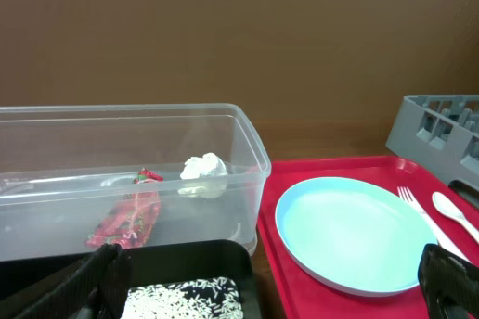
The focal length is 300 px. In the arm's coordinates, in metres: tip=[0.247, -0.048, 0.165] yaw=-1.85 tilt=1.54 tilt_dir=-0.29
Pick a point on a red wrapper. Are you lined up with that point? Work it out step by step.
Red wrapper: pixel (126, 221)
Going straight down, the gripper lands: below the image
Error right in the image ~ -0.114 m
Error up in the image ~ 0.126 m
Image right, in the arm's axes = (cos(yaw), sin(yaw)) = (cos(-1.85), sin(-1.85)) = (-0.276, -0.961)
Image up, in the arm's axes = (-sin(yaw), cos(yaw)) = (0.961, -0.276)
Move = error right * image right + error up * image up = -0.114 * (-0.276, -0.961) + 0.126 * (0.961, -0.276) = (0.153, 0.075) m
Goal = tip + move = (0.247, -0.048) + (0.153, 0.075) = (0.400, 0.027) m
Length of the move = sqrt(0.153**2 + 0.075**2) = 0.170 m
Lined up (within 0.02 m)? 0.170 >= 0.02, so no
